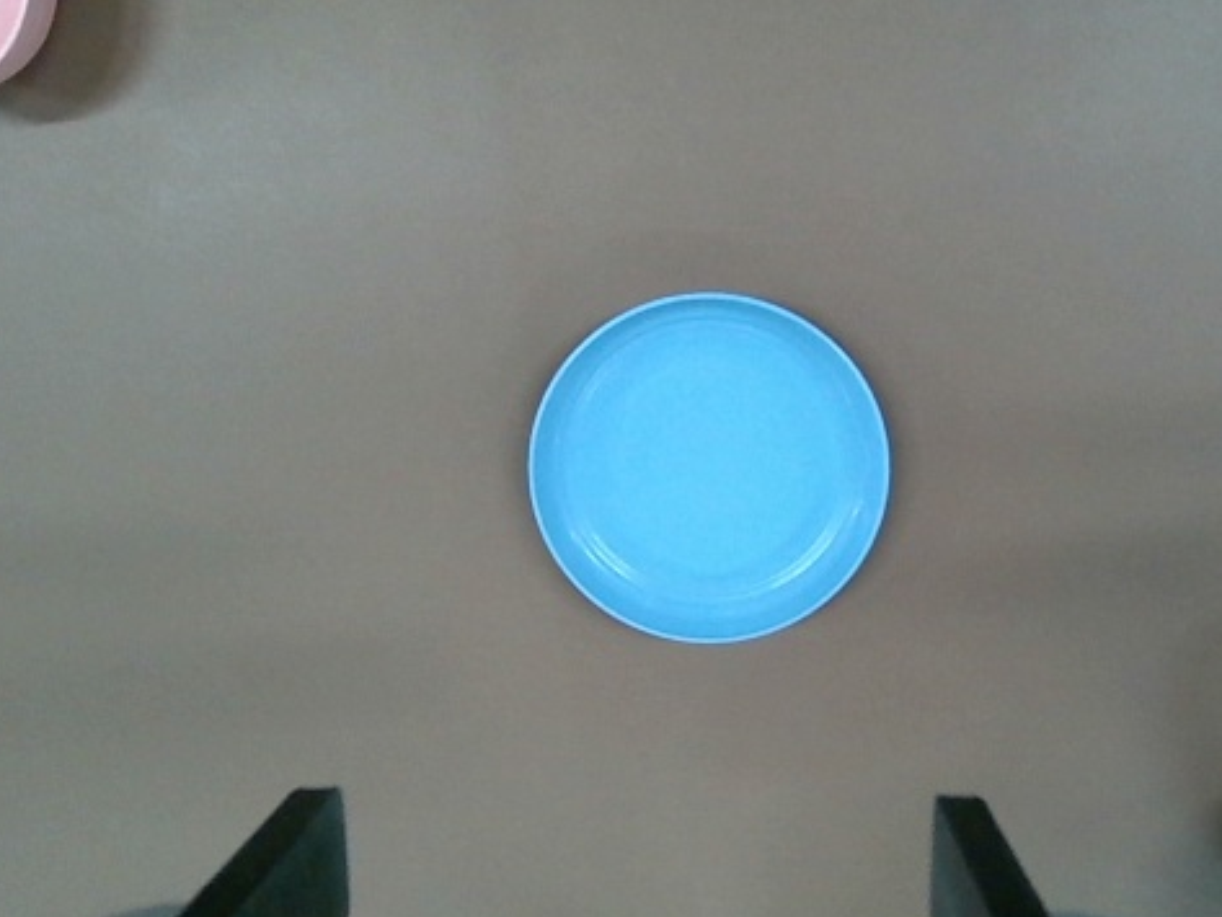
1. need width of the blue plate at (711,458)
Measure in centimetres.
I'd put it at 19.9 centimetres.
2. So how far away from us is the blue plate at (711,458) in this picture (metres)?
0.568 metres.
